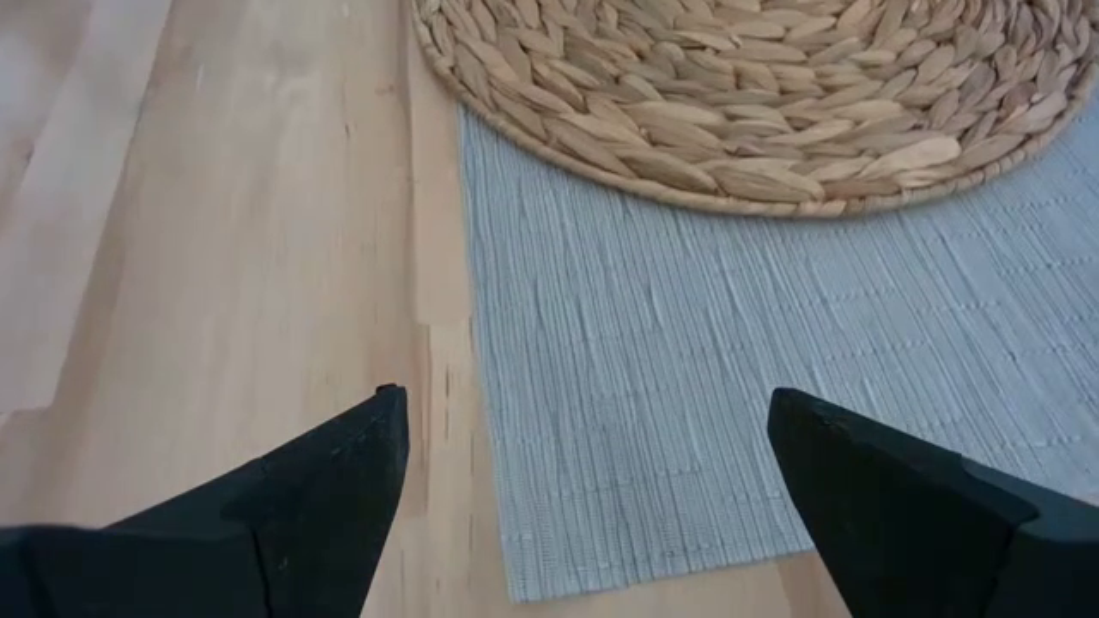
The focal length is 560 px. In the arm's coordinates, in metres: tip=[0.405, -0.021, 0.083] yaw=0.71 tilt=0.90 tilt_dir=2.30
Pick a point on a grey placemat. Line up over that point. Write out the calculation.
Grey placemat: pixel (689, 395)
Going straight down, the gripper lands at: (585, 506)
Gap right in the picture ≈ 0.040 m
Gap up in the picture ≈ 0.038 m
Picture right, in the arm's axes = (cos(yaw), sin(yaw)) = (cos(0.71), sin(0.71)) = (0.758, 0.652)
Picture up, in the arm's axes = (-sin(yaw), cos(yaw)) = (-0.652, 0.758)
Move = gap right · picture right + gap up · picture up = 0.040 · (0.758, 0.652) + 0.038 · (-0.652, 0.758) = (0.006, 0.055) m
Goal = tip + move = (0.405, -0.021) + (0.006, 0.055) = (0.411, 0.034) m
Distance to move = √(0.006² + 0.055²) = 0.055 m
Already lined up (within 0.02 m)? 0.055 ≥ 0.02, so no
